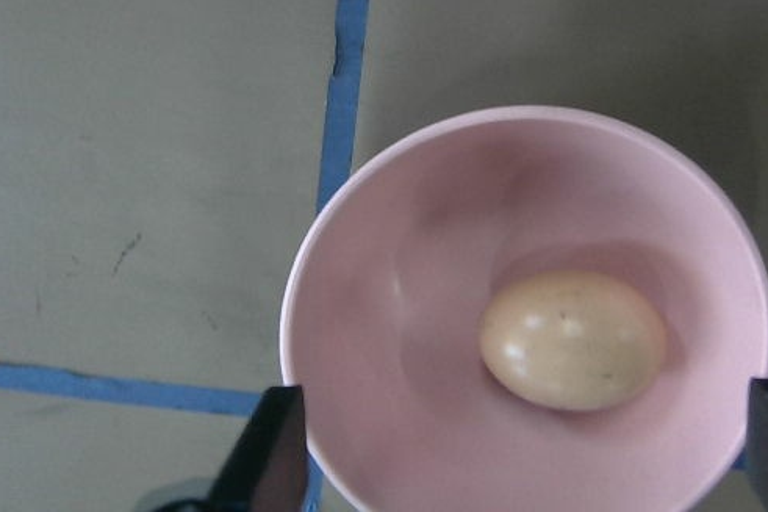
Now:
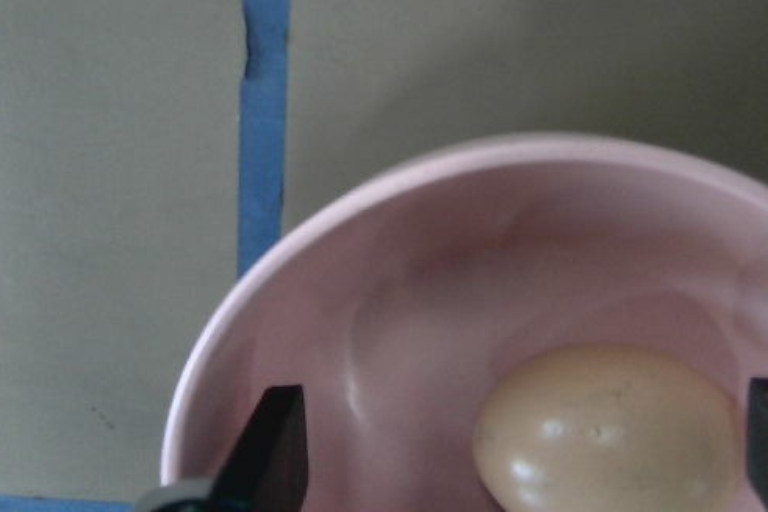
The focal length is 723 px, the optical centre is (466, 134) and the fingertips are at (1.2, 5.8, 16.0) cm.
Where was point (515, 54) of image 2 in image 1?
[516, 67]
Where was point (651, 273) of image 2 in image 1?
[607, 223]
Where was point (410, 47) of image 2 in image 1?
[445, 59]
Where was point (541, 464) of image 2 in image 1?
[525, 346]
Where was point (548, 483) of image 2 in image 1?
[529, 359]
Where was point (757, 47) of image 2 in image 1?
[682, 69]
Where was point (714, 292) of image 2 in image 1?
[648, 234]
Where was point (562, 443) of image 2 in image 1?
[539, 331]
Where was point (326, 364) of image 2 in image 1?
[382, 271]
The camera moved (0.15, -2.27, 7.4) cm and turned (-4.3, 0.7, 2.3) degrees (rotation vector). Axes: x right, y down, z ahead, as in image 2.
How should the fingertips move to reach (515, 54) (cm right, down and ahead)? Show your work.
In image 1: (516, 67)
Lens distortion: small
Corrected for the turn = (516, 67) rotated by (4.3, -0.7, -2.3) degrees = (504, 10)
Shift in y = 10 - 54 = -44 px
Pixels from centre = 10 - 134 = -124 px
Depth = (focal length * move down - pixels from centre * move ahead) / shift = (723 * (-2.27) - (-124) * 7.4) / (-44) = (-1641.21 - (-917.6)) / (-44) = -723.61 / (-44) = 16.4 cm
Right of the camera = (x - centre x) * depth / focal length = (515 - 466) * 16.4 / 723 = 1.1 cm
Down from the camera = (y - centre y) * depth / focal length = (54 - 134) * 16.4 / 723 = -1.8 cm
Offset = (right, down, depth) - fingertips = (1.1, -1.8, 16.4) - (1.2, 5.8, 16.0) = (-0.1, -7.6, 0.4) cm
Between the fingers? no
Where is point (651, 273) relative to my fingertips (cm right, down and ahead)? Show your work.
In image 1: (607, 223)
Lens distortion: small
Corrected for the turn = (607, 223) rotated by (4.3, -0.7, -2.3) degrees = (599, 163)
Shift in y = 163 - 273 = -110 px
Pixels from centre = 163 - 134 = 29 px
Depth = (focal length * move down - pixels from centre * move ahead) / shift = (723 * (-2.27) - 29 * 7.4) / (-110) = (-1641.21 - 214.6) / (-110) = -1855.81 / (-110) = 16.9 cm
Right of the camera = (x - centre x) * depth / focal length = (651 - 466) * 16.9 / 723 = 4.3 cm
Down from the camera = (y - centre y) * depth / focal length = (273 - 134) * 16.9 / 723 = 3.2 cm
Offset = (right, down, depth) - fingertips = (4.3, 3.2, 16.9) - (1.2, 5.8, 16.0) = (3.1, -2.6, 0.9) cm
Between the fingers? no
